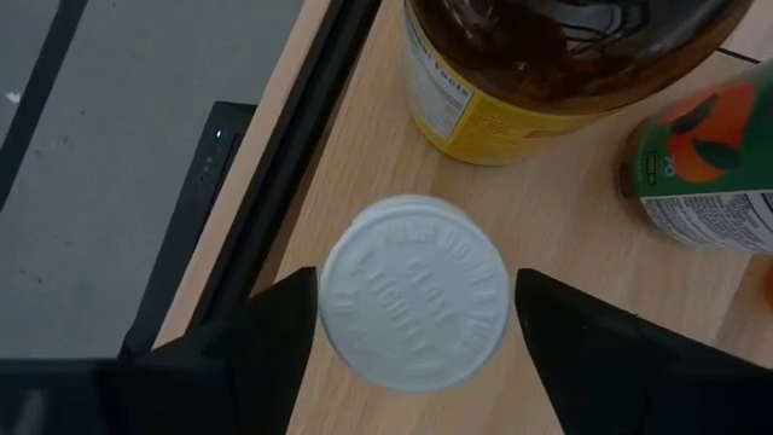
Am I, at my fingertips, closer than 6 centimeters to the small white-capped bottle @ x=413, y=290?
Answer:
Yes
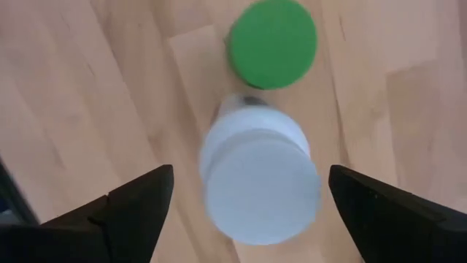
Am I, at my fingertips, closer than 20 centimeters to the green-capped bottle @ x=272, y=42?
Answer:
Yes
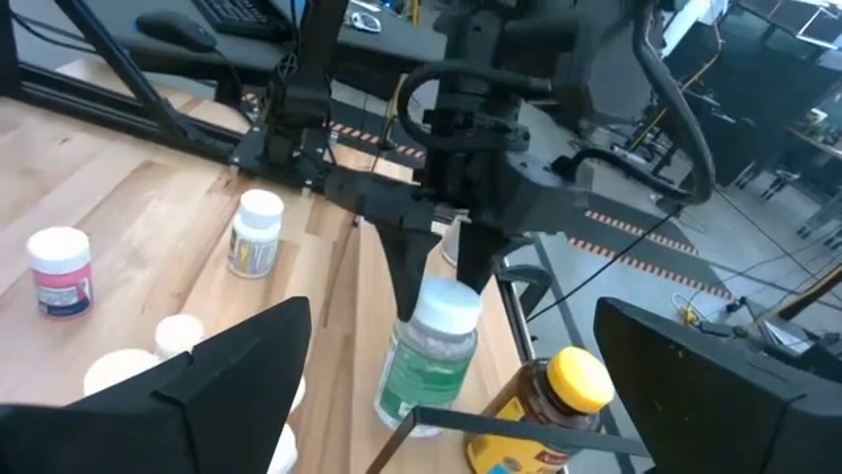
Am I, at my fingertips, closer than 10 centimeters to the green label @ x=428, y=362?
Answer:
No
